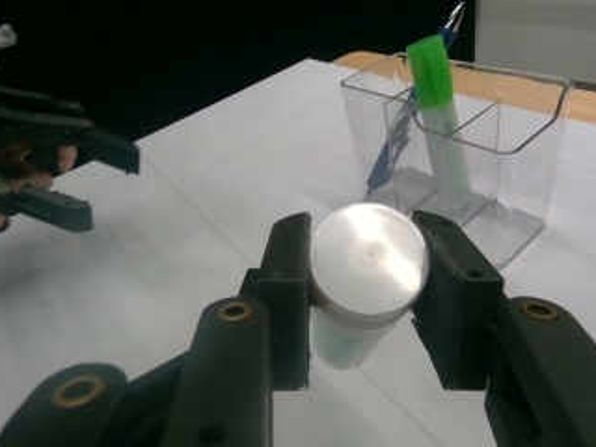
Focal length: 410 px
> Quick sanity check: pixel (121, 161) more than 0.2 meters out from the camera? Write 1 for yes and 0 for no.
1
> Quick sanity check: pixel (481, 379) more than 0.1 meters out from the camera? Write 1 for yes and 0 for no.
0
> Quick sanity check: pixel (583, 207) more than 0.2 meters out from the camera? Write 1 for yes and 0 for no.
1
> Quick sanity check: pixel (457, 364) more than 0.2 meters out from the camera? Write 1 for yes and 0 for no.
0
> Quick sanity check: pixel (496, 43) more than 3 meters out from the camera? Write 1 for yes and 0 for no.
0
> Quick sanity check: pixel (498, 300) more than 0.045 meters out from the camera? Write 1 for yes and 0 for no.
1
